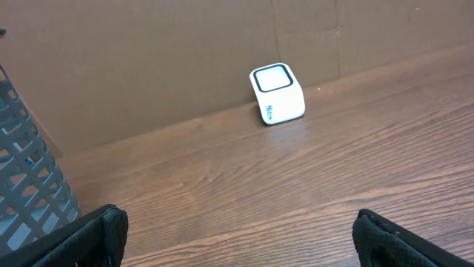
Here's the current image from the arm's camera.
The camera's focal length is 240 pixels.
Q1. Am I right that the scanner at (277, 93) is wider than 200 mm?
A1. Nope

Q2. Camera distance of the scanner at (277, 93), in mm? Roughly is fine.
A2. 476 mm

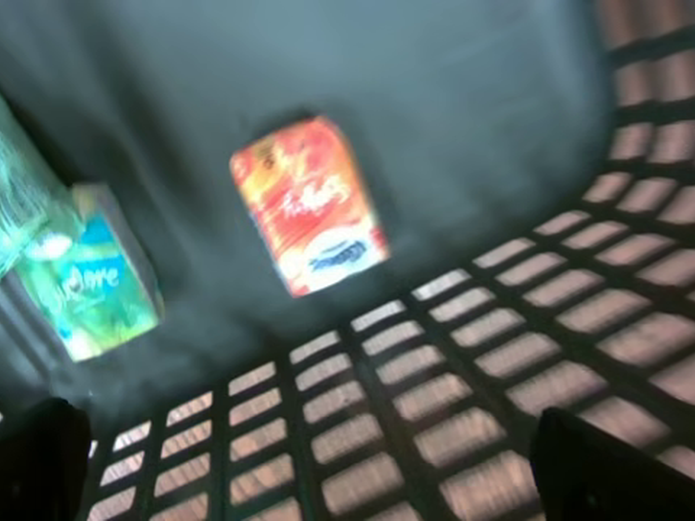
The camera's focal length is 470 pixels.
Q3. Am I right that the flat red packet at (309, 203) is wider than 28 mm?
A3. Yep

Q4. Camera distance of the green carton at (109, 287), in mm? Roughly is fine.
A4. 220 mm

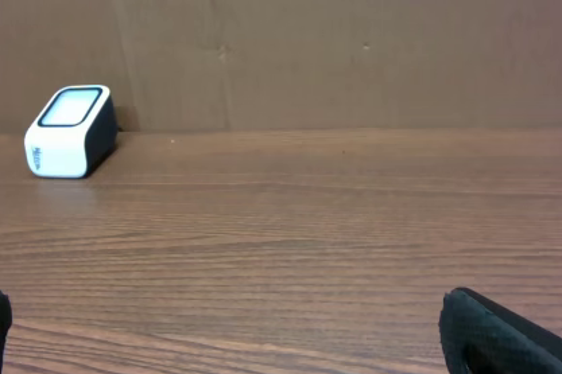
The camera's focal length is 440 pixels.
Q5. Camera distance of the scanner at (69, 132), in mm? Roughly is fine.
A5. 549 mm

